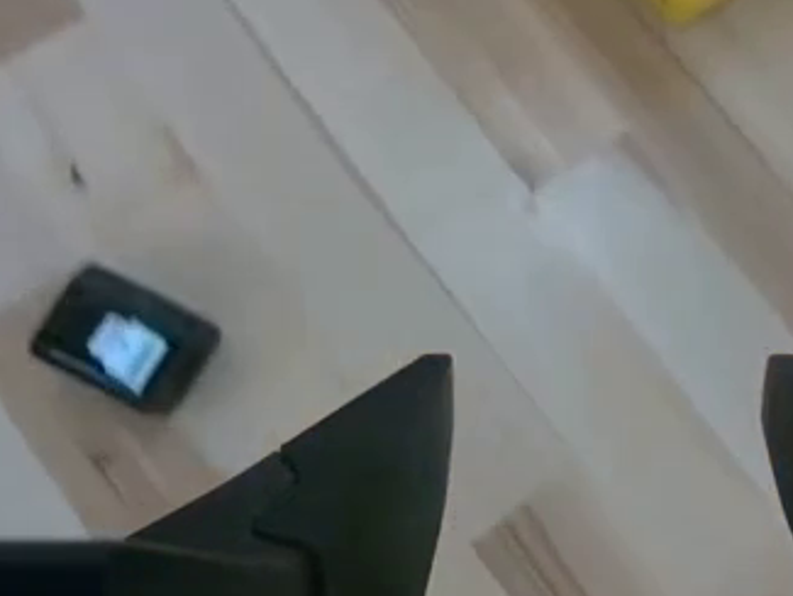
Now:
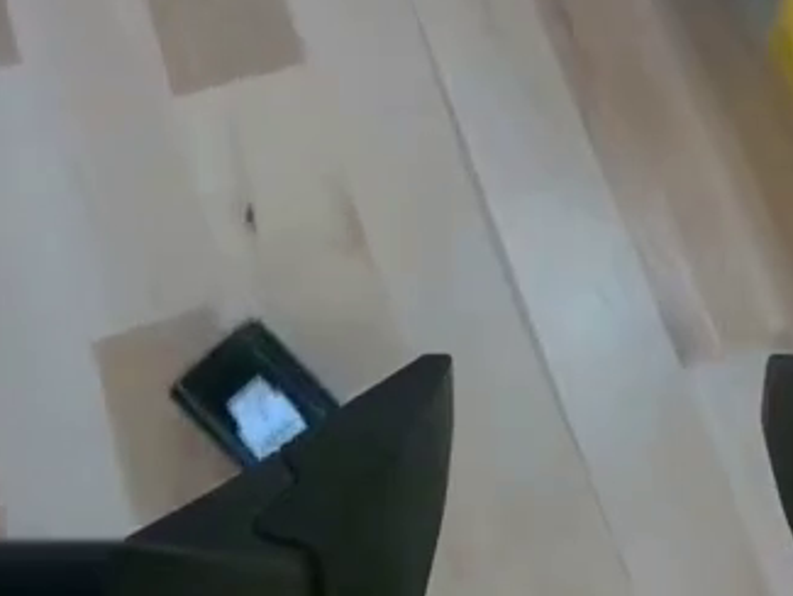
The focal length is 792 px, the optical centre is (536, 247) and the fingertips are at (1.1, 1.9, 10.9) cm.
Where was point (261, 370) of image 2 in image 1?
[111, 307]
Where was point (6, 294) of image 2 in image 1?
out of view
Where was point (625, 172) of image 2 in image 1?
[429, 25]
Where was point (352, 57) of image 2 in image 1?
out of view
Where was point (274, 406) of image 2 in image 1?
[131, 335]
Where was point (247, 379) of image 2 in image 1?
[100, 319]
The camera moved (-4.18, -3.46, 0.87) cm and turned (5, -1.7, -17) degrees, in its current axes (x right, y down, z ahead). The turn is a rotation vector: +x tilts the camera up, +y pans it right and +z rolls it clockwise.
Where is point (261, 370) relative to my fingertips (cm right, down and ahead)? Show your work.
Match in image 1: (111, 307)
Lens distortion: small
With the camera's turn undone = (111, 307) rotated by (-5, 1.7, 17) degrees = (130, 252)
Parallax in x = 130 - 261 = -131 px
Pixels from centre = 130 - 536 = -406 px
Depth = (focal length * move right - pixels from centre * move ahead) / parallax = (792 * (-4.18) - (-406) * 0.87) / (-131) = (-3310.56 - (-353.22)) / (-131) = -2957.34 / (-131) = 22.6 cm
Right of the camera = (x - centre x) * depth / focal length = (261 - 536) * 22.6 / 792 = -7.8 cm
Down from the camera = (y - centre y) * depth / focal length = (370 - 247) * 22.6 / 792 = 3.5 cm
From the fingertips = (right, down, depth) - fingertips = (-7.8, 3.5, 22.6) - (1.1, 1.9, 10.9) = (-8.9, 1.6, 11.7) cm
Between the fingers? no
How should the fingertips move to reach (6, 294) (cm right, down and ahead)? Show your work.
Match in image 1: out of view, so can't triangulate
Estimated depth: about 24.4 cm
Right of the camera: about -16.5 cm
Down from the camera: about 1.5 cm
From the fingertips = (right, down, depth) - fingertips = (-16.5, 1.5, 24.4) - (1.1, 1.9, 10.9) = (-17.6, -0.4, 13.5) cm
Between the fingers? no
